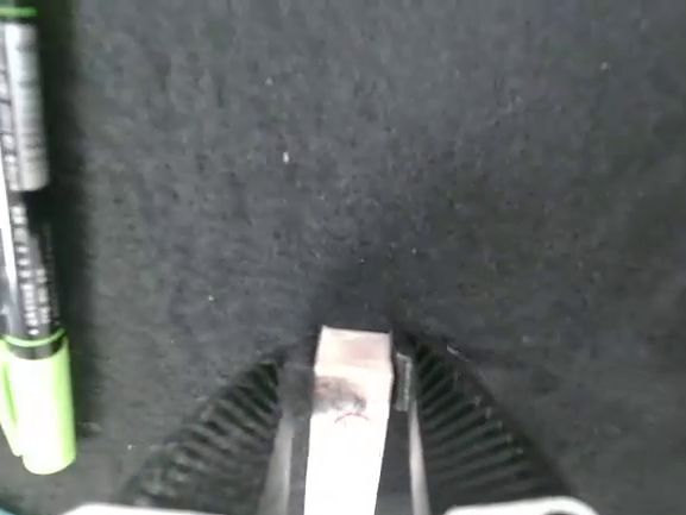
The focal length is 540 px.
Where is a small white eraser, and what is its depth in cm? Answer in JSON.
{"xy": [346, 441], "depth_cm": 12.0}
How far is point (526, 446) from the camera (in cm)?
9.3
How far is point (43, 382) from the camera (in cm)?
12.2
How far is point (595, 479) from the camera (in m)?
0.133
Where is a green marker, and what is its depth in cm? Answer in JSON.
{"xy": [30, 238], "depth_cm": 10.4}
